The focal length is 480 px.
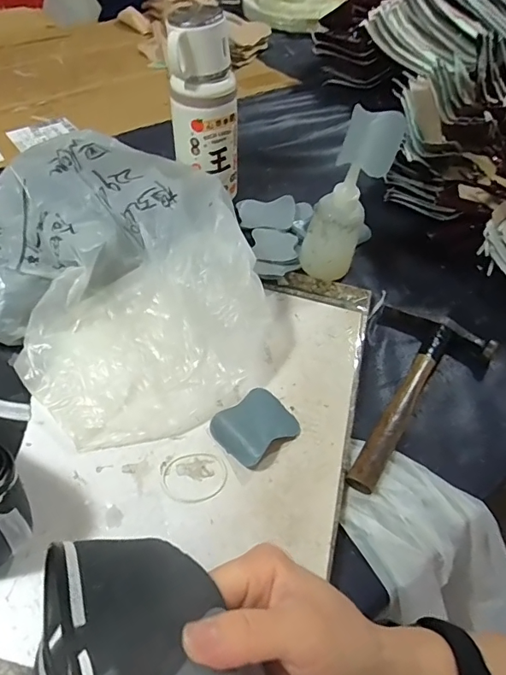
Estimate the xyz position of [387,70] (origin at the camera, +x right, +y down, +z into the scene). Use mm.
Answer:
(223, -443, 787)

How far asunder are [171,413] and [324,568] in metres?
0.18

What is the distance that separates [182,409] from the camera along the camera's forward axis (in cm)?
43.4

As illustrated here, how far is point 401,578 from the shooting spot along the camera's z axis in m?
0.38

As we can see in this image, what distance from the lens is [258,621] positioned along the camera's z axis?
0.692 ft

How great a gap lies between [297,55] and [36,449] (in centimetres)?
94.4

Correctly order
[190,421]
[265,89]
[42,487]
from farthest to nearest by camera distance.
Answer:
1. [265,89]
2. [190,421]
3. [42,487]

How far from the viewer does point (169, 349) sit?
1.522ft

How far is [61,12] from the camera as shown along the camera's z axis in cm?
181.4

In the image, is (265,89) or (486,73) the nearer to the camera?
(486,73)

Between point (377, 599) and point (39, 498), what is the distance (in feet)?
0.93

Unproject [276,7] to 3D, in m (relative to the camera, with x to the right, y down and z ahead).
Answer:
(0.052, -0.729, 1.049)

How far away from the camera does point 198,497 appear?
1.287 feet

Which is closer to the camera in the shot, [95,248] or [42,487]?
[42,487]

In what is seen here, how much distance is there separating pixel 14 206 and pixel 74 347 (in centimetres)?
18.0

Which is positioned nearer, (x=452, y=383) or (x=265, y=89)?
(x=452, y=383)

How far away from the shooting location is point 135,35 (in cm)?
96.0

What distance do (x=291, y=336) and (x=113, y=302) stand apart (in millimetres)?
190

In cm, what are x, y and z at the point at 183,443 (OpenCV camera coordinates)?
(-6.2, 9.4, 42.1)

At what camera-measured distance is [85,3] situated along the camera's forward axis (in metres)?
1.80

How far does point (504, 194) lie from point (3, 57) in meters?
0.91

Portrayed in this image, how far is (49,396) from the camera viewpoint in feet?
1.40

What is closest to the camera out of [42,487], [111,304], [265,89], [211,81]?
[42,487]
